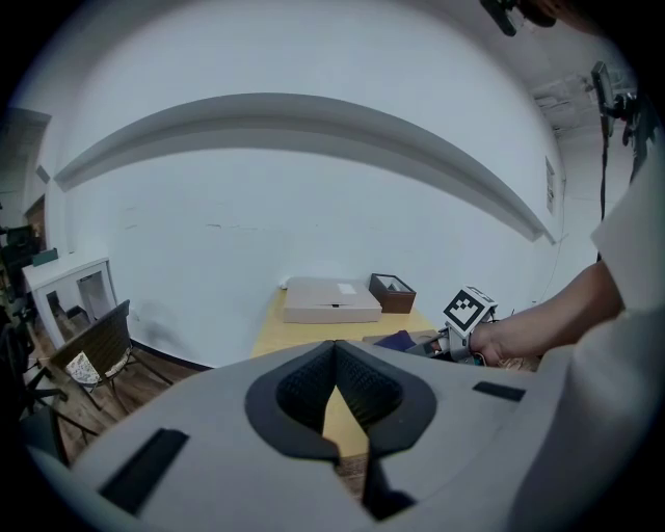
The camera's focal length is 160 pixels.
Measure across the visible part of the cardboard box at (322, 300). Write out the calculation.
Actual size ≈ 31.1 cm
Endpoints: (286, 300), (375, 300)
Size in the image = 375 - 286 = 89 px
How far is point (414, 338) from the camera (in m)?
0.381
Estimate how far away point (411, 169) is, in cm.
63.3
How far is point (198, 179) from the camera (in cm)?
51.4
